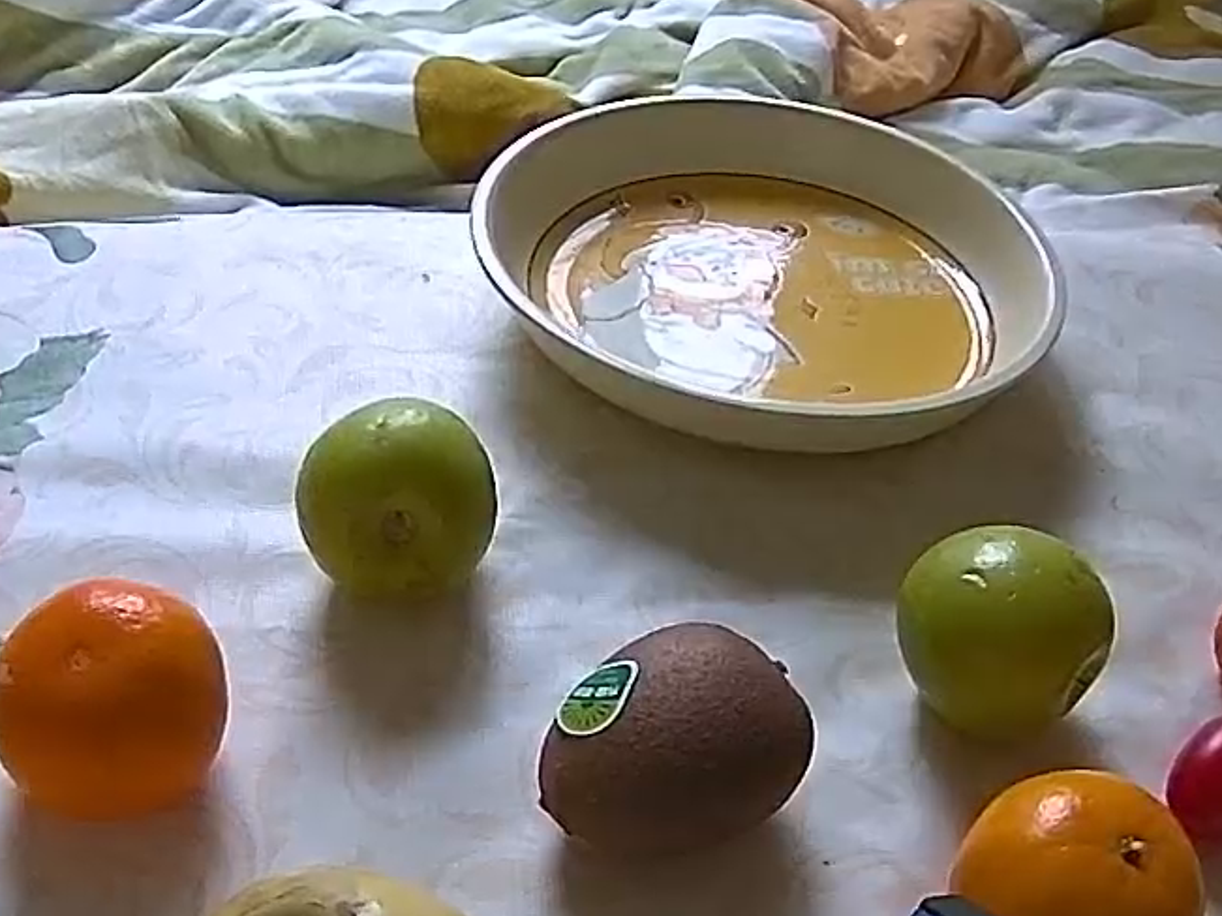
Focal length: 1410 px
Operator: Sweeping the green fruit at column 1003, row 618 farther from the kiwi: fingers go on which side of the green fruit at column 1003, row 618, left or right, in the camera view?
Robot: left
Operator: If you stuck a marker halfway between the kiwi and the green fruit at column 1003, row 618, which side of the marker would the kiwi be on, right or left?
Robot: left
